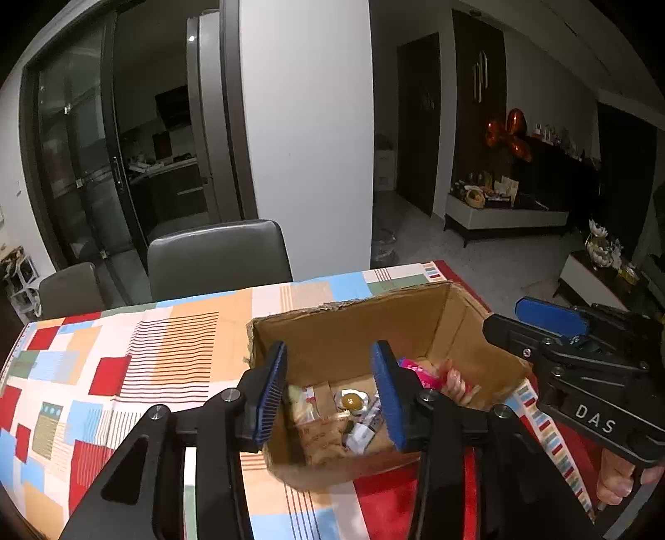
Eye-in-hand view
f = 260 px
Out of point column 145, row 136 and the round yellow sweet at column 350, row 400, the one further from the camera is point column 145, row 136.
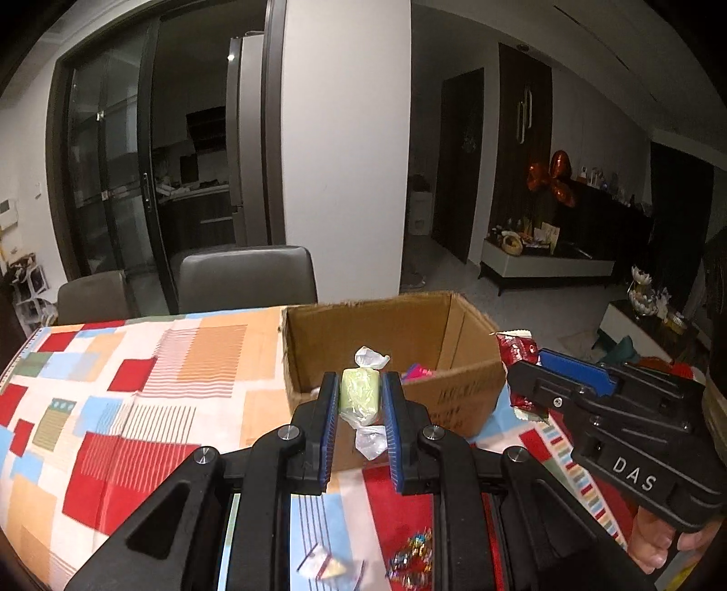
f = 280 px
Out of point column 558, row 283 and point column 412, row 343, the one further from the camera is point column 558, row 283.
